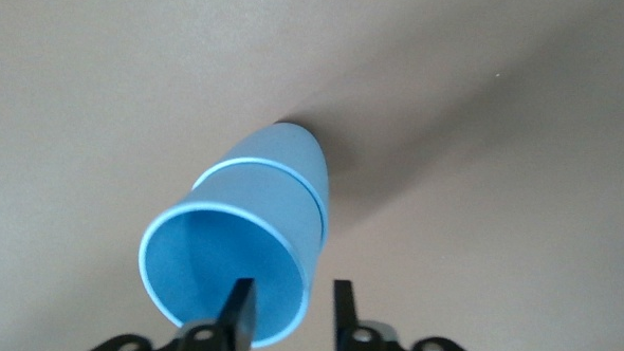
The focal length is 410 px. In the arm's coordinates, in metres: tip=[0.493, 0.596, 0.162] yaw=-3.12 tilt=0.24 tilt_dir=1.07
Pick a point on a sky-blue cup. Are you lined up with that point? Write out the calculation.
Sky-blue cup: at (222, 238)
Where the gripper would land: (304, 272)
Offset right in the picture ≈ -0.060 m
Offset up in the picture ≈ -0.018 m (as if seen from straight overhead; perspective puts the point's pixel above the landing spot)
Picture right, in the arm's axes = (cos(yaw), sin(yaw)) = (cos(-3.12), sin(-3.12)) = (-1.000, -0.022)
Picture up, in the arm's axes = (-sin(yaw), cos(yaw)) = (0.022, -1.000)
Move = offset right * picture right + offset up * picture up = -0.060 * (-1.000, -0.022) + (-0.018) * (0.022, -1.000) = (0.060, 0.019) m
Goal = tip + move = (0.493, 0.596) + (0.060, 0.019) = (0.553, 0.615) m
Length of the move = sqrt(0.060^2 + 0.019^2) = 0.063 m
Lined up (within 0.02 m)? 0.063 >= 0.02, so no
